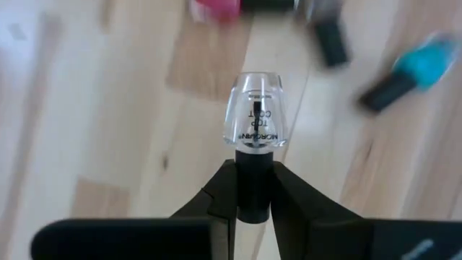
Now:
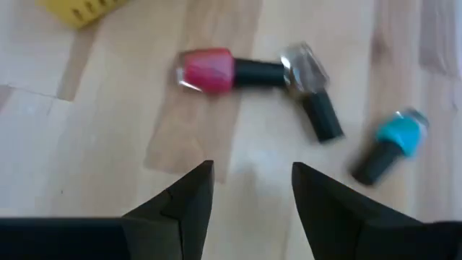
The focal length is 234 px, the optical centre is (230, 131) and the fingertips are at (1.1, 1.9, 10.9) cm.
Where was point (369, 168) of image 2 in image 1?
[377, 97]
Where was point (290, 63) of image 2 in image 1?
out of view
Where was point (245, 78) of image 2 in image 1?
[256, 2]
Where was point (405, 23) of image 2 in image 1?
out of view
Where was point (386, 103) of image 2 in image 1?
[420, 29]
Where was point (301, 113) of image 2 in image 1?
[314, 39]
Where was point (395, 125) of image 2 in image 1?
[419, 54]
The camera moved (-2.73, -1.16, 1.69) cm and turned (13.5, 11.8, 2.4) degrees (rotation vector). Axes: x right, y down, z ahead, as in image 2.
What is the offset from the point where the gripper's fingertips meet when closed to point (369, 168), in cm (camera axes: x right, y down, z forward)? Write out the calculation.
In image 1: (377, 97)
Lens distortion: small
Without the rotation = (377, 97) rotated by (-13.5, -11.8, -2.4) degrees = (315, 149)
Shift in x = 315 - 369 = -54 px
Pixels from centre = 315 - 230 = 85 px
Depth = (focal length * move right - pixels from centre * move ahead) / shift = (234 * (-2.73) - 85 * 1.69) / (-54) = (-638.82 - 143.65) / (-54) = -782.47 / (-54) = 14.5 cm
Right of the camera = (x - centre x) * depth / focal length = (369 - 230) * 14.5 / 234 = 8.6 cm
Down from the camera = (y - centre y) * depth / focal length = (168 - 131) * 14.5 / 234 = 2.3 cm
From the fingertips = (right, down, depth) - fingertips = (8.6, 2.3, 14.5) - (1.1, 1.9, 10.9) = (7.5, 0.4, 3.6) cm
Between the fingers? no
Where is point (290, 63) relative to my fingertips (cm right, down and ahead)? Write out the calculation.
In image 1: out of view, so can't triangulate
Depth: about 14.8 cm
Right of the camera = (x - centre x) * depth / focal length = (290 - 230) * 14.8 / 234 = 3.8 cm
Down from the camera = (y - centre y) * depth / focal length = (63 - 131) * 14.8 / 234 = -4.3 cm
From the fingertips = (right, down, depth) - fingertips = (3.8, -4.3, 14.8) - (1.1, 1.9, 10.9) = (2.7, -6.2, 3.9) cm
Between the fingers? no
